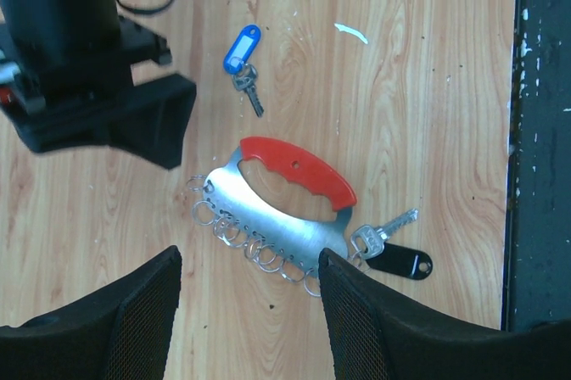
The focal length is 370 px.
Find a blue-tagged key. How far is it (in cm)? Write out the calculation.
Pixel: (249, 38)
Edges: (227, 71), (256, 25)
Size in the image = √((256 - 227)² + (71 - 25)²) = 54 px
Physical size ≈ 4.9 cm
Depth = focal length · physical size / size in the image = 370 · 4.9 / 54 = 33.6 cm
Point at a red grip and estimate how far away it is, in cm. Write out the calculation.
Pixel: (286, 159)
Edges: (293, 181), (309, 152)
Size in the image = √((309 - 293)² + (181 - 152)²) = 33 px
Physical size ≈ 2.8 cm
Depth = focal length · physical size / size in the image = 370 · 2.8 / 33 = 31.4 cm
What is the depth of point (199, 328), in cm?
35.5
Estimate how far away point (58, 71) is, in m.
0.172
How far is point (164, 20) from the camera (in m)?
0.389
